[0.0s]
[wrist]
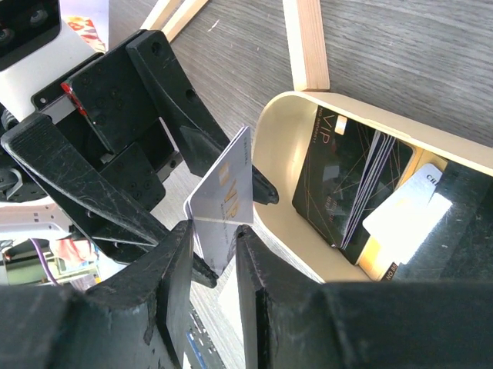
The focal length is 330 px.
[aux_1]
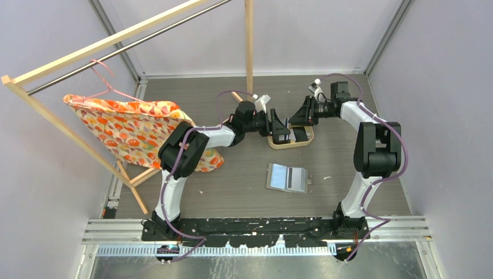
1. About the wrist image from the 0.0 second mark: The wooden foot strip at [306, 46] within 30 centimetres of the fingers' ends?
yes
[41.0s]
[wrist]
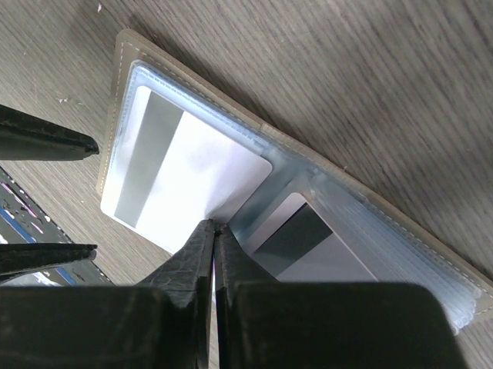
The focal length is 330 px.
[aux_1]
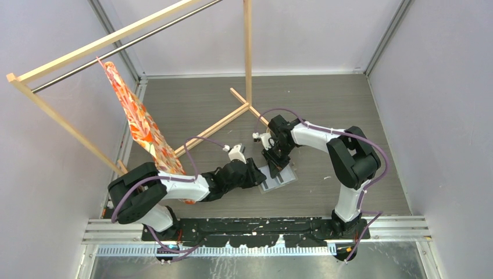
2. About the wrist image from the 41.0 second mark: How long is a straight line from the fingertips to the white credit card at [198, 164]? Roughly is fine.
4 centimetres
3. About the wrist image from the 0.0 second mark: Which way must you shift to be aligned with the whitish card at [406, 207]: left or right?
right
